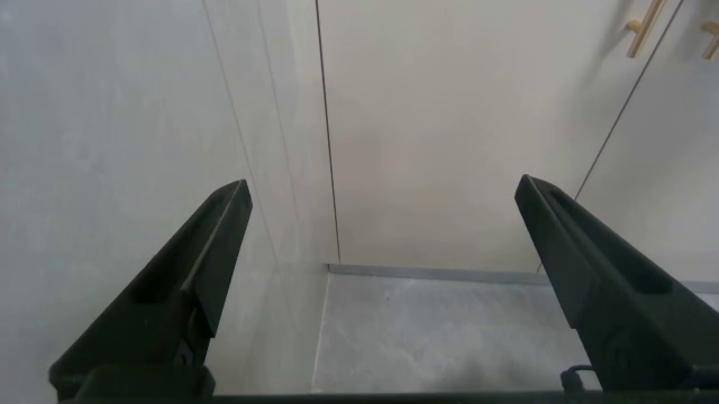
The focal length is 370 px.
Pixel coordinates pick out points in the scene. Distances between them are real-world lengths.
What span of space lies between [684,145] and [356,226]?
1.648ft

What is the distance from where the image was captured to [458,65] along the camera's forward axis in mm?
446

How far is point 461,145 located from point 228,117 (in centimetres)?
34.8

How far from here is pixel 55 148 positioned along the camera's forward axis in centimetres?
14.4

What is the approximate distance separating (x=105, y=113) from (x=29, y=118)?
3.3cm

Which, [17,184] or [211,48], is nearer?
[17,184]

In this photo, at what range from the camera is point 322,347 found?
0.72 m

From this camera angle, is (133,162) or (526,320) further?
(526,320)

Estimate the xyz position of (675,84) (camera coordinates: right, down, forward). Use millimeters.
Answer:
(397, -151, 449)

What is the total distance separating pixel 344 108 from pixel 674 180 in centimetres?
51.6

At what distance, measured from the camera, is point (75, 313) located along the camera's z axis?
0.16m

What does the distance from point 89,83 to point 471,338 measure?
0.75 meters

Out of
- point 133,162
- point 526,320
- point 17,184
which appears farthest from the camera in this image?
point 526,320

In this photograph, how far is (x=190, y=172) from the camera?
0.24m

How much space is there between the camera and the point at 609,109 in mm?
478

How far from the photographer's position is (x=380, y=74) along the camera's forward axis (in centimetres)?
45.9

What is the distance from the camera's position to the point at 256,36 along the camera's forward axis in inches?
13.11

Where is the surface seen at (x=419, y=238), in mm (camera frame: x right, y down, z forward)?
(113, 60, 669)

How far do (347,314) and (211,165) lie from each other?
1.884 feet

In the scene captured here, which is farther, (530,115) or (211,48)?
(530,115)

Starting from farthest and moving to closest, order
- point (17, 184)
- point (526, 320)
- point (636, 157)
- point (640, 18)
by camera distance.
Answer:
point (526, 320) → point (636, 157) → point (640, 18) → point (17, 184)

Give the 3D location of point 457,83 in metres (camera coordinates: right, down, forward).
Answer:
(0.127, -0.155, 0.462)

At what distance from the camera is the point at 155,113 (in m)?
0.20
